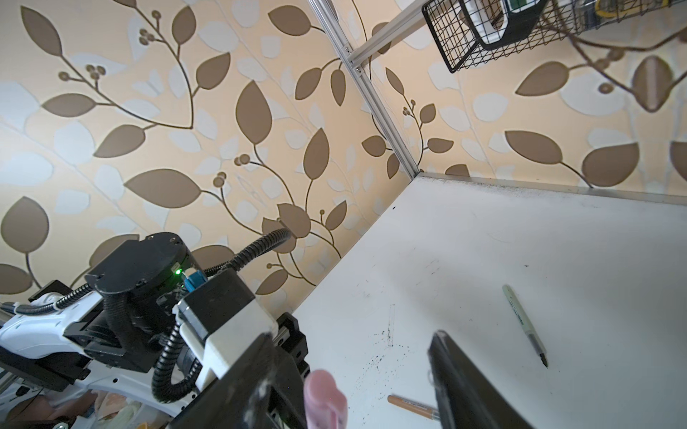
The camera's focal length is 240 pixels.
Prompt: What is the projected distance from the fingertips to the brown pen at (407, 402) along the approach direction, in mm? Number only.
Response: 157

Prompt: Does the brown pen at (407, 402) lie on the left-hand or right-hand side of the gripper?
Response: right

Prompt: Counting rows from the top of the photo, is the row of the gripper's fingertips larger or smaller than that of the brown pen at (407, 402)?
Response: smaller

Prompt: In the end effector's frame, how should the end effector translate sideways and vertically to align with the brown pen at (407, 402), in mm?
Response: right: 92, down: 349

